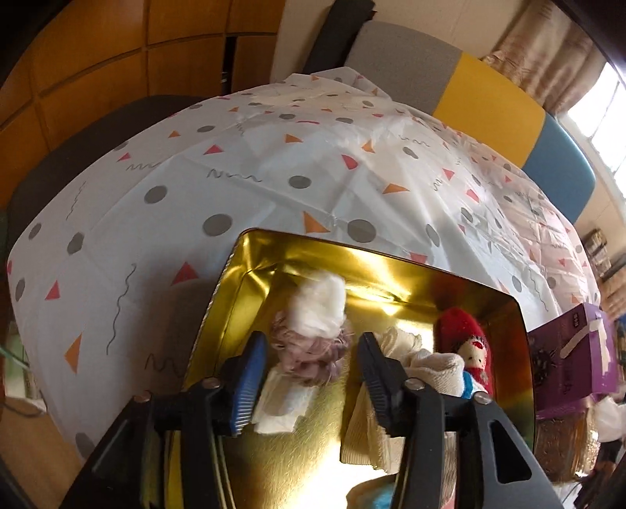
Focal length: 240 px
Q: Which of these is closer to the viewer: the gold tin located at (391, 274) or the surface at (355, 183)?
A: The gold tin located at (391, 274).
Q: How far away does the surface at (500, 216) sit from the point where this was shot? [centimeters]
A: 42.4 centimeters.
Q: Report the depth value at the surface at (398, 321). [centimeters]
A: 20.5 centimeters.
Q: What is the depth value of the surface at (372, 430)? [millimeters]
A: 121 millimeters.
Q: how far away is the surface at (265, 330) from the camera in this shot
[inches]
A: 7.0 inches.
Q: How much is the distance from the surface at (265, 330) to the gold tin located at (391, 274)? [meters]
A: 0.111 meters.
